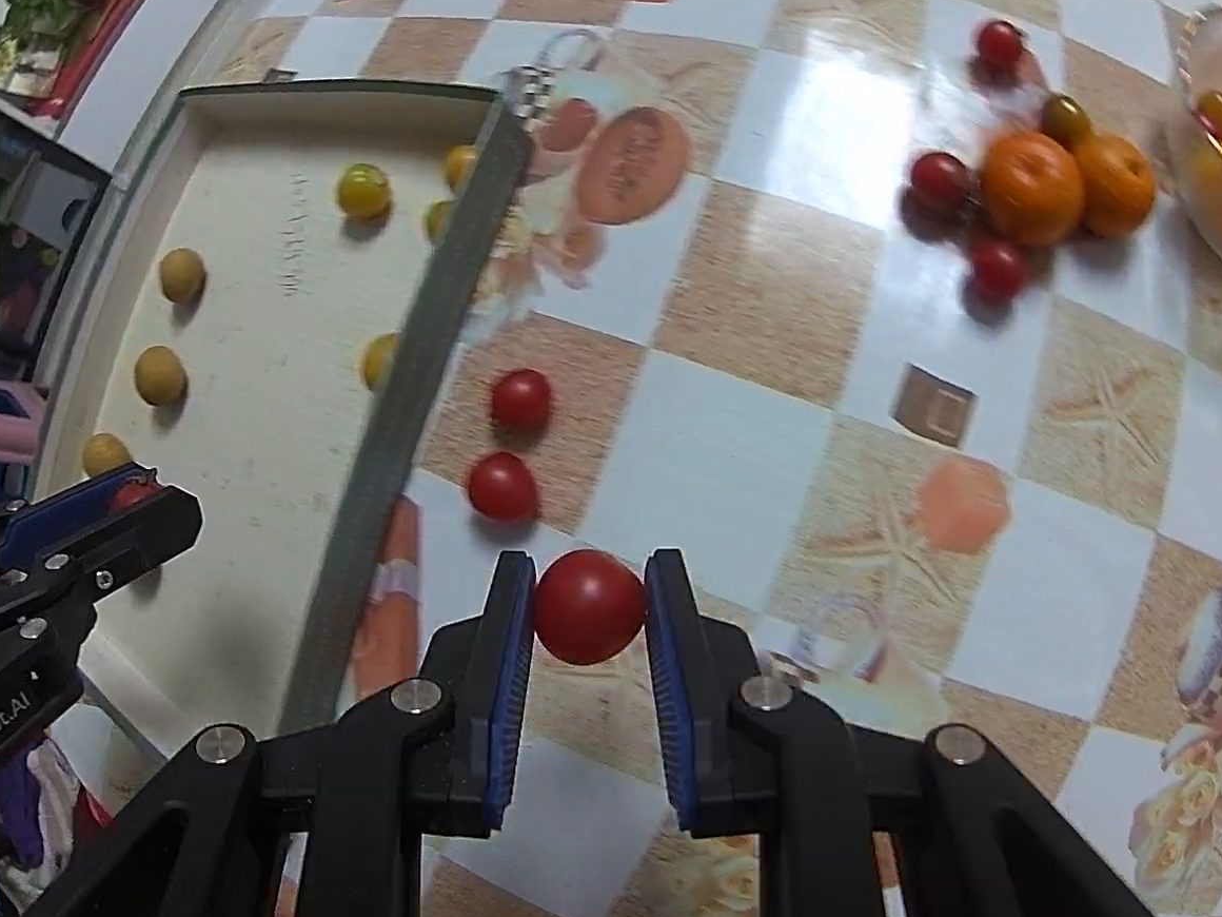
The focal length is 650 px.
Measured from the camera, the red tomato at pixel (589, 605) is 10.8 cm away.
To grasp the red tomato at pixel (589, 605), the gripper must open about 2.1 cm.
